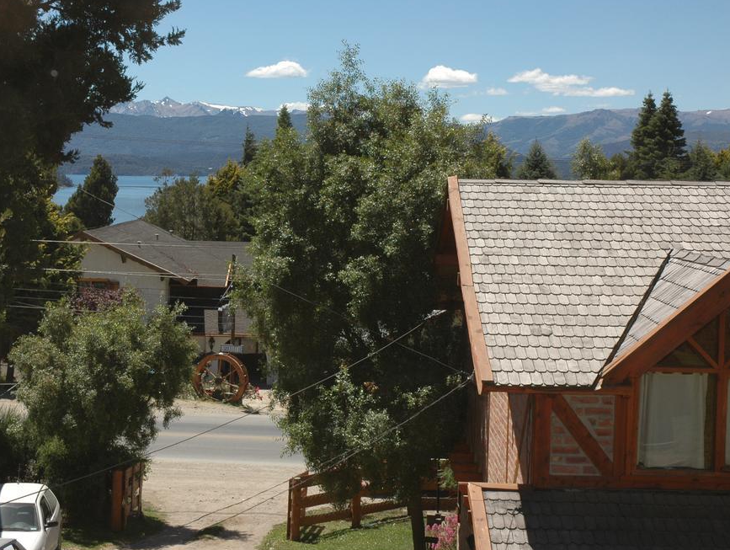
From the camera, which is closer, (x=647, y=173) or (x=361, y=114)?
(x=361, y=114)

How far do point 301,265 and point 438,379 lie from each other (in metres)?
3.09

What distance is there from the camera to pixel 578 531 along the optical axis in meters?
8.02

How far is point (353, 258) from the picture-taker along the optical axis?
1450cm

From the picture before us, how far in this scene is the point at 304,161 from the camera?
15.0 m

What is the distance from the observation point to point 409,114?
51.2 feet

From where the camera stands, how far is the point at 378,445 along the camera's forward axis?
1310cm

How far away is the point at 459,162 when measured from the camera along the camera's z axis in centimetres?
1428

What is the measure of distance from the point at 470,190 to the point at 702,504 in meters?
4.80

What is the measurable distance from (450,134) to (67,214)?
120 ft

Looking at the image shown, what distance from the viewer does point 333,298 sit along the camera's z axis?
14944mm

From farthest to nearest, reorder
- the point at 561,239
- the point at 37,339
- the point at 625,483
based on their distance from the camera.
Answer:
the point at 37,339, the point at 561,239, the point at 625,483

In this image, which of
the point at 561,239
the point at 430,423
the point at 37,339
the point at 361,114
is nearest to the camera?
the point at 561,239

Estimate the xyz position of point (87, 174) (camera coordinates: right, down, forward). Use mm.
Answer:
(-25191, -9114, 76351)

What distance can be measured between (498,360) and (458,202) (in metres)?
3.10

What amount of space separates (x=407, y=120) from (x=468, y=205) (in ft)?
16.7

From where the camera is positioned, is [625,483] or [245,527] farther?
[245,527]

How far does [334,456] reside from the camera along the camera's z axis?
13751 mm

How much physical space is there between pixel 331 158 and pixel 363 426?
4731 millimetres

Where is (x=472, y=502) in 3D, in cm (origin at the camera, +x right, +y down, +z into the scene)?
(105, 222, 828)

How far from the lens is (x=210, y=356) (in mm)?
36912

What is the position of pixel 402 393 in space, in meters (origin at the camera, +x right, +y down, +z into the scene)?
(0.59, 1.87, 13.32)

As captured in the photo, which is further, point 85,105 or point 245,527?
point 245,527
